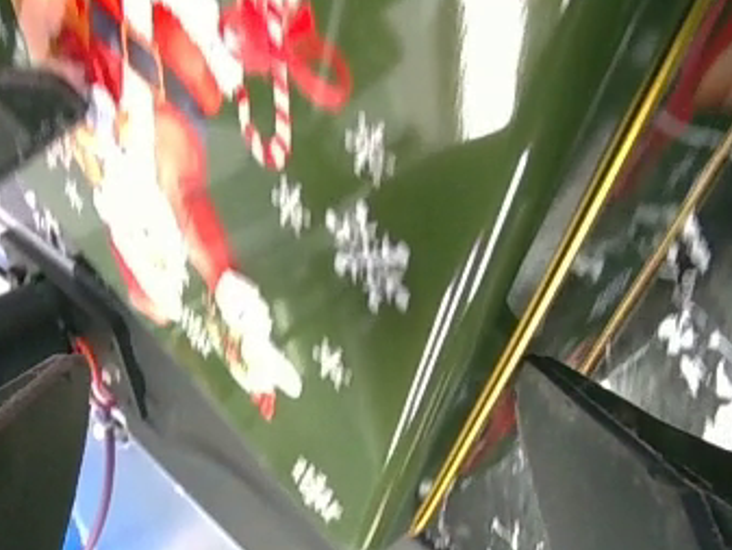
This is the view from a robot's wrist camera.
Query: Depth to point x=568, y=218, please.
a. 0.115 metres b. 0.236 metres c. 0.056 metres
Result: a
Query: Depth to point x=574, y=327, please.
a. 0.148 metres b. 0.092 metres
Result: a
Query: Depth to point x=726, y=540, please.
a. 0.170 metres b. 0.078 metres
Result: b
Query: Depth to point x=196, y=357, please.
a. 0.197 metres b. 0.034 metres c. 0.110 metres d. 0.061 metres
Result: a
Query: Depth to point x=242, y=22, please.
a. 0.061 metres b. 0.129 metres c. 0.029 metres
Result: b
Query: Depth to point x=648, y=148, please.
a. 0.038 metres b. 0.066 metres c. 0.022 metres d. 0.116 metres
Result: d
